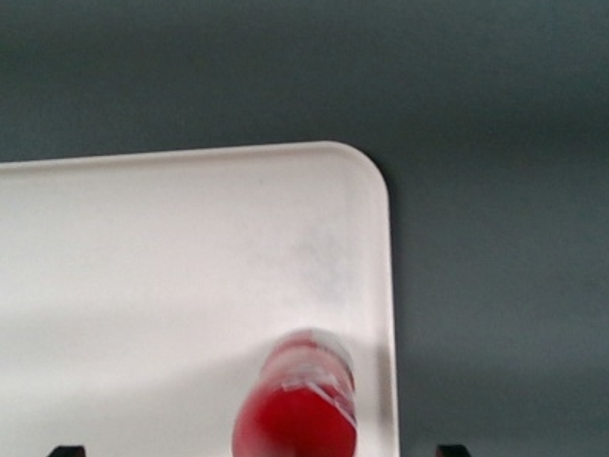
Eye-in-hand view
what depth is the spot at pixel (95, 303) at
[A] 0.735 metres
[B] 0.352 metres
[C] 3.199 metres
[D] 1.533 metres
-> [B] 0.352 metres
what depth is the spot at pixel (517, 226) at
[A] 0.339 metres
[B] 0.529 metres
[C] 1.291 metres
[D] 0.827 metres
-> [A] 0.339 metres
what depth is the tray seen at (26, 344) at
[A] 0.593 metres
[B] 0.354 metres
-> [B] 0.354 metres
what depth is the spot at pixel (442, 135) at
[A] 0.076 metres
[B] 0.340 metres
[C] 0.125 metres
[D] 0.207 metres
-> [B] 0.340 metres
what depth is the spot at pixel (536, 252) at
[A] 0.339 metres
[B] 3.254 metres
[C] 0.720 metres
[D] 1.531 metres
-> [A] 0.339 metres
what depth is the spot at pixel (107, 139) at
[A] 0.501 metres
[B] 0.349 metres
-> [B] 0.349 metres
